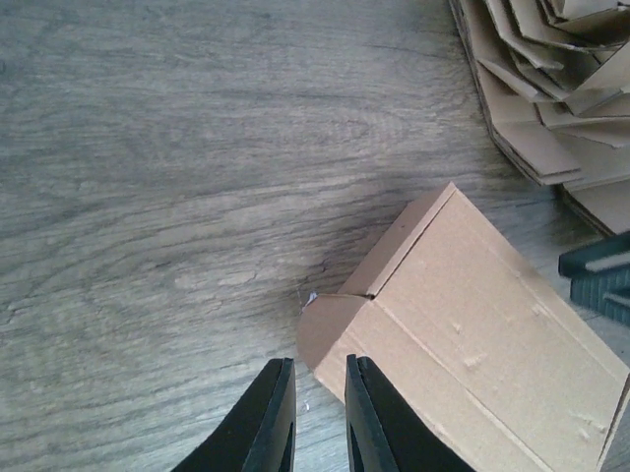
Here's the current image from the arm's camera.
Forward distance along the tool axis, fingertips to the paper box near (506, 374)? Roughly is fine. Don't use digits. -> nine centimetres
Tell me the sideways distance I'd have to cover to line up with the paper box near (506, 374). Roughly is fine. Don't use digits. -> right by eleven centimetres
